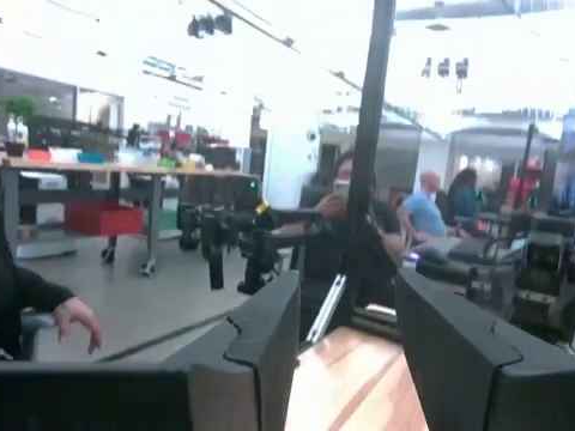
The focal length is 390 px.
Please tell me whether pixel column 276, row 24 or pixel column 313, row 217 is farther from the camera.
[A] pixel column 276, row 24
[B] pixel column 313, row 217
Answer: A
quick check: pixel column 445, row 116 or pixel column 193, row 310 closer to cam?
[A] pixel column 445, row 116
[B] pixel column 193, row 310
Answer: B
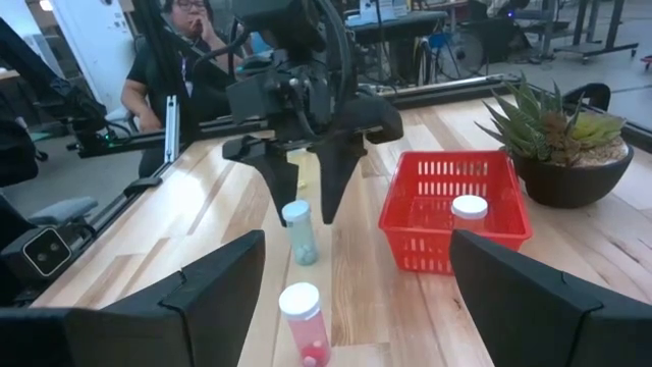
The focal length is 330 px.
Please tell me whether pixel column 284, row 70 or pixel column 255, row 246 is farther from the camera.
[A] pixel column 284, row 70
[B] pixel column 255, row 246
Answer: A
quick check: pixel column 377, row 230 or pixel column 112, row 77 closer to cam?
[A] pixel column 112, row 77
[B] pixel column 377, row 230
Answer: B
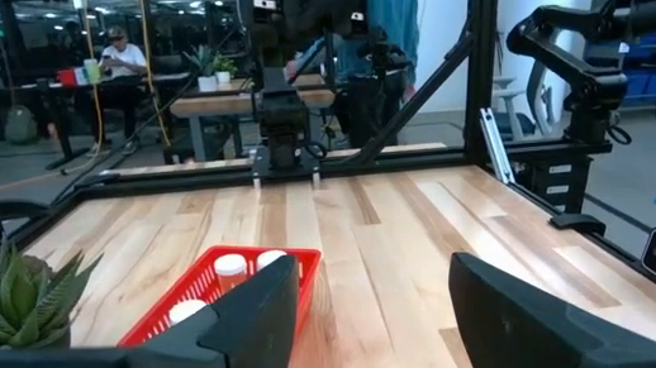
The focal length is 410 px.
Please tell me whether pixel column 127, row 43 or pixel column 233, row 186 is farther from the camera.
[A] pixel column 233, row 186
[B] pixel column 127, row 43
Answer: B
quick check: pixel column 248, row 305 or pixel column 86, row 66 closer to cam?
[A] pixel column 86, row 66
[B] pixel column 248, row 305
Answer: B
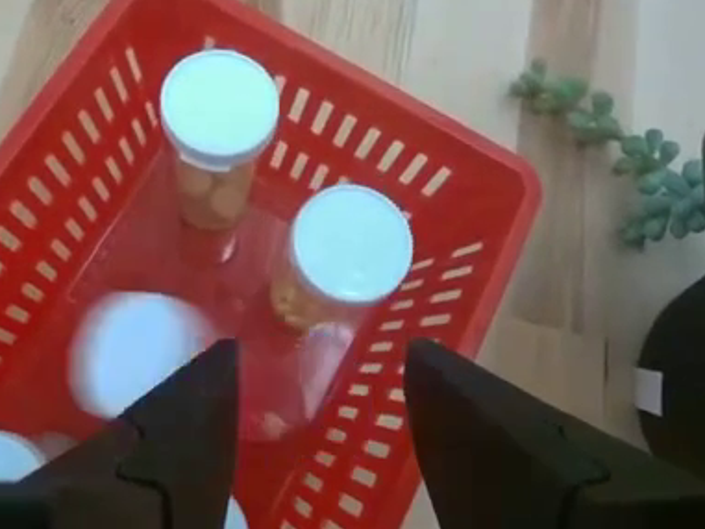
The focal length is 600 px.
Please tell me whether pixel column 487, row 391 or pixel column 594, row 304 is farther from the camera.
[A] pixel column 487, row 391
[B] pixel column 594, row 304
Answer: B
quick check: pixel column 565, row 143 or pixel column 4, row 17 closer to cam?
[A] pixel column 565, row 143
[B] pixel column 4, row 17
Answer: B
